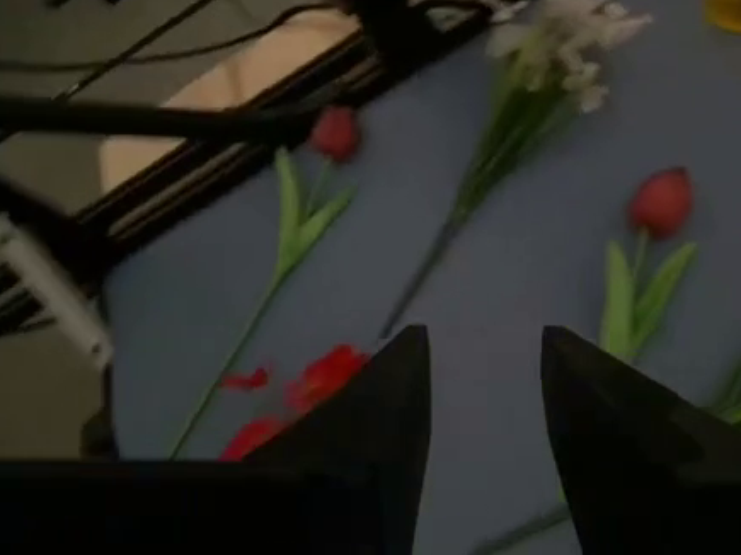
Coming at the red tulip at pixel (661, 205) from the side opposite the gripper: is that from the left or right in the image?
right
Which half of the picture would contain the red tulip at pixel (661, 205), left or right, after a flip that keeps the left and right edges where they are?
right
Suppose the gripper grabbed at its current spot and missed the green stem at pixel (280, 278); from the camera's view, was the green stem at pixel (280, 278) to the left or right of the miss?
left
